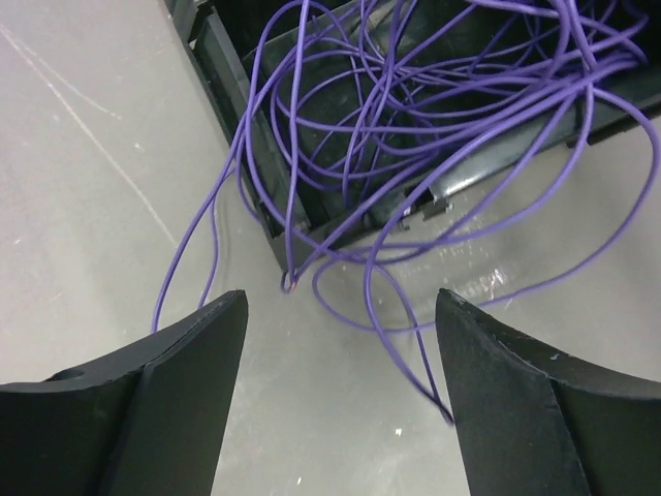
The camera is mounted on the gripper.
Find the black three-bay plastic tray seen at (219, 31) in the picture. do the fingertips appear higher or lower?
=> Lower
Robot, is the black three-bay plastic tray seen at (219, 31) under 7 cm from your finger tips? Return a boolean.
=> False
